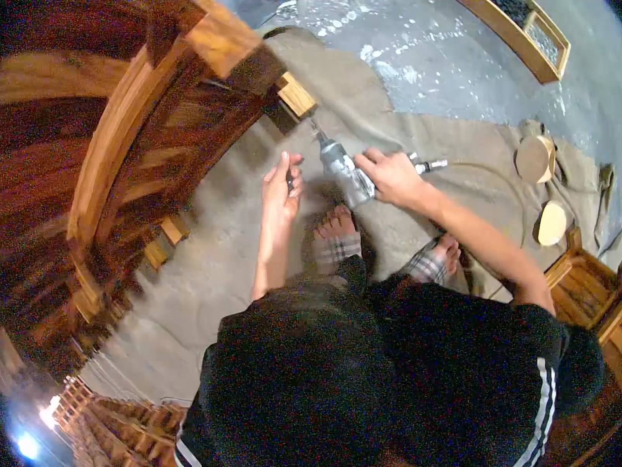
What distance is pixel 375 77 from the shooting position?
41.2 cm

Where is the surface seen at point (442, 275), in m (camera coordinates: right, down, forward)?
(0.292, 0.095, 0.471)

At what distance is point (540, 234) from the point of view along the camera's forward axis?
1.356 feet

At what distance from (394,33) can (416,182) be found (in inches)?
13.98

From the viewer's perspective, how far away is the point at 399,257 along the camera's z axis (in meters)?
0.53

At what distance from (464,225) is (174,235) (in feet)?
2.20

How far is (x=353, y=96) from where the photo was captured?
428 mm

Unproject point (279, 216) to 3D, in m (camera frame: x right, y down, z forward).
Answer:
(-0.054, -0.028, 0.401)

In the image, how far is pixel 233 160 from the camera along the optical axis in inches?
20.25

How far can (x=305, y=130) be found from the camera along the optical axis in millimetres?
470

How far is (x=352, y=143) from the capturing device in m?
0.46

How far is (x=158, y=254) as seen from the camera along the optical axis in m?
0.62

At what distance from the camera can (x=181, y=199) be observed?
1.817ft

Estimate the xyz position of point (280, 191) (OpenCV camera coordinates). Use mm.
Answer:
(-52, -73, 409)
